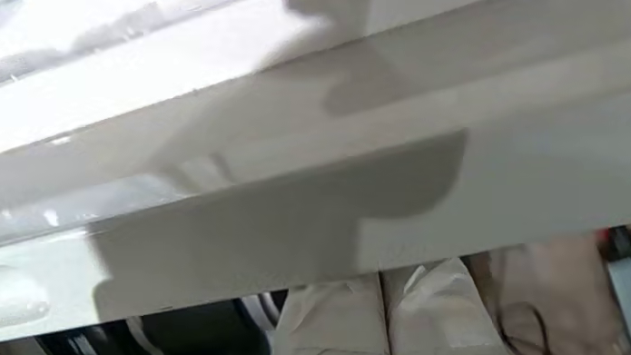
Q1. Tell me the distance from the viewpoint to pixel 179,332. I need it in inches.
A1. That's 24.8 in.

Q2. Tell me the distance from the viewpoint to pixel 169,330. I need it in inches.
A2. That's 24.9 in.

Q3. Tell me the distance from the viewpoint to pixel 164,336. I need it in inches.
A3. That's 25.1 in.

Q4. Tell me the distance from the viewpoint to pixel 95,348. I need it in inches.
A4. That's 26.0 in.

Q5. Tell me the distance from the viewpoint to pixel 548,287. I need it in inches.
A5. That's 32.7 in.

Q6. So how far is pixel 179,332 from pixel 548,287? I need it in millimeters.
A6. I get 526 mm.

